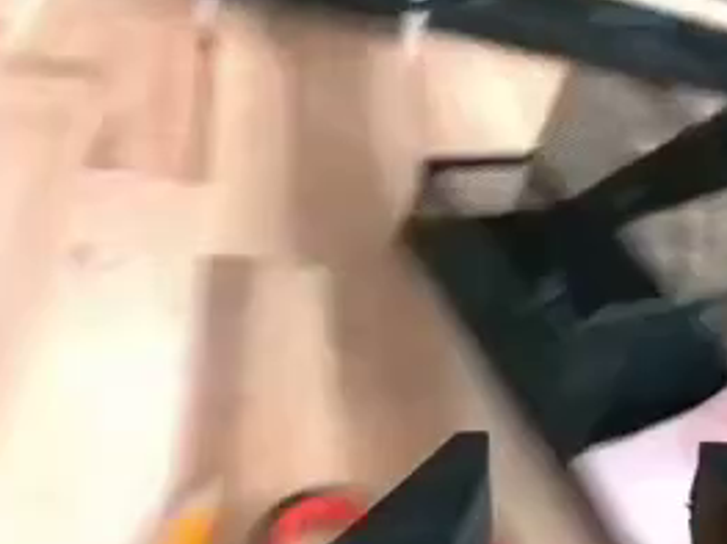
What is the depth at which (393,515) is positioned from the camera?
0.081m

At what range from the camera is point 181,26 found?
44.2cm

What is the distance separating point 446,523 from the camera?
0.255 ft

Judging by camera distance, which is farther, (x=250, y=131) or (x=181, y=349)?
(x=250, y=131)

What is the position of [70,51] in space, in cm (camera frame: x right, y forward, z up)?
(-11.9, 40.2, 9.2)

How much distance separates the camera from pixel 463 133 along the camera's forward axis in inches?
17.04

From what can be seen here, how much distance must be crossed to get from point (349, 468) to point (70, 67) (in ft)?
0.722

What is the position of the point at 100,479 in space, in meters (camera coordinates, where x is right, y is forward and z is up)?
(-0.068, 0.249, -0.055)

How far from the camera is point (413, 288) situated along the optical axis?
0.336m

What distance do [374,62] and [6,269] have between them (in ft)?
0.738

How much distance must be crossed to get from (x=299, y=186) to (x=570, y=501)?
0.168 metres

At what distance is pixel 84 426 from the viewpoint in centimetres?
26.1

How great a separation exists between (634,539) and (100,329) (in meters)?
0.175

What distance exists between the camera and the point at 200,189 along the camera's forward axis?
354 millimetres

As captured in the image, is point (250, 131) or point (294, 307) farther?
point (250, 131)

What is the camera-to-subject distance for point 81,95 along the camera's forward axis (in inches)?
14.97

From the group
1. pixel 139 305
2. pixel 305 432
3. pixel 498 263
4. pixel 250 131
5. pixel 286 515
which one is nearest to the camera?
pixel 286 515

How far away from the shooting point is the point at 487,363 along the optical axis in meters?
0.315

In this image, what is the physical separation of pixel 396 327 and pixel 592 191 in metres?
0.091

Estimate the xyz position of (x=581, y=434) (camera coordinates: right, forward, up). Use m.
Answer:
(0.072, 0.285, -0.054)

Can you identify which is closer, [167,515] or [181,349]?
[167,515]

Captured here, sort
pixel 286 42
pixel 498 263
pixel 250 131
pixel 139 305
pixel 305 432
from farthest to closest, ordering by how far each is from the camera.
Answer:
1. pixel 286 42
2. pixel 250 131
3. pixel 498 263
4. pixel 139 305
5. pixel 305 432
